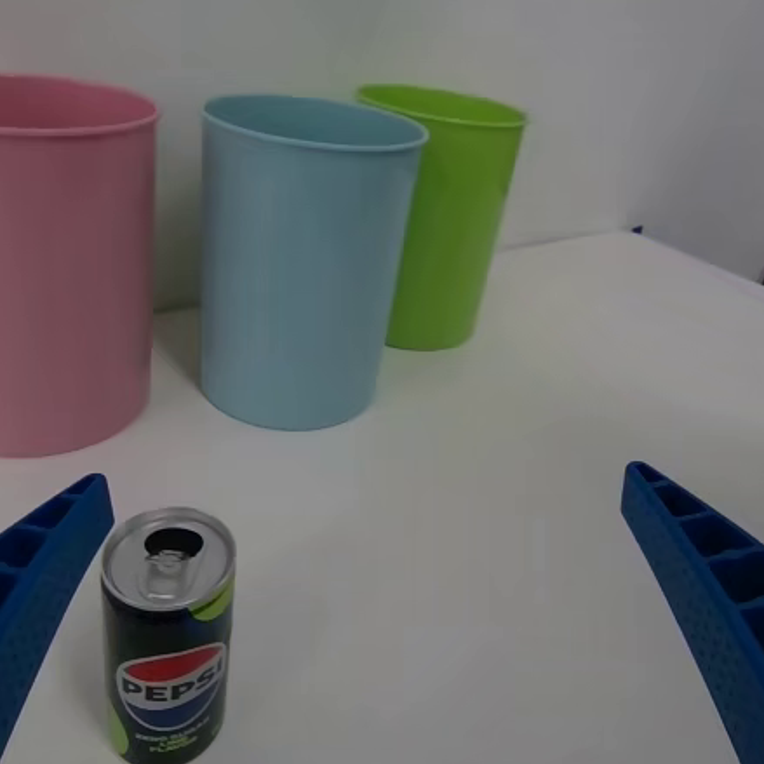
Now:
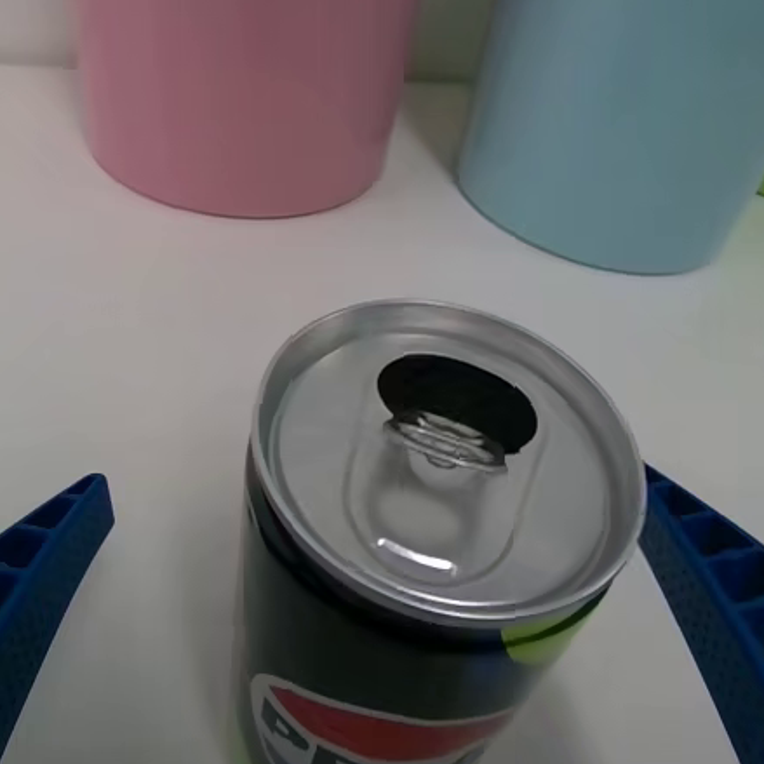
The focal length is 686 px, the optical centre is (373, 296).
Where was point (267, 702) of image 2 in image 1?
[123, 678]
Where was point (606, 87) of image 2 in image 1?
[269, 333]
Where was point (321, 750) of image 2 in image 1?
[147, 688]
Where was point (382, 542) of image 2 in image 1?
[150, 595]
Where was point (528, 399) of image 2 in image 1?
[197, 533]
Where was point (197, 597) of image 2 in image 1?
[78, 683]
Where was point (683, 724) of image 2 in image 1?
[332, 665]
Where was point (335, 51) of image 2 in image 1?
[102, 343]
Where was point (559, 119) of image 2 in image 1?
[248, 351]
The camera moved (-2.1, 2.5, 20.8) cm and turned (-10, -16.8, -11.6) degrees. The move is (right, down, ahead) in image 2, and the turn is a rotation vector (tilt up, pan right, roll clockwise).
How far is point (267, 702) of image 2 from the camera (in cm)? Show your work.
Match in image 1: (123, 678)
Lens distortion: small
Without the rotation = (123, 678) rotated by (10, 16.8, 11.6) degrees = (293, 484)
Shift in y = 484 - 702 = -218 px
Pixels from centre = 484 - 296 = 188 px
Depth = (focal length * move down - pixels from centre * move ahead) / shift = (686 * 2.5 - 188 * 20.8) / (-218) = (1715 - 3910.4) / (-218) = -2195.4 / (-218) = 10.1 cm
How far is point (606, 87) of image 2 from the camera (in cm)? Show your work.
Match in image 1: (269, 333)
Lens distortion: small
Without the rotation = (269, 333) rotated by (10, 16.8, 11.6) degrees = (478, 212)
Shift in x = 478 - 606 = -128 px
Pixels from centre = 478 - 373 = 105 px
Depth = (focal length * move right - pixels from centre * move ahead) / shift = (686 * (-2.1) - 105 * 20.8) / (-128) = (-1440.6 - 2184) / (-128) = -3624.6 / (-128) = 28.3 cm
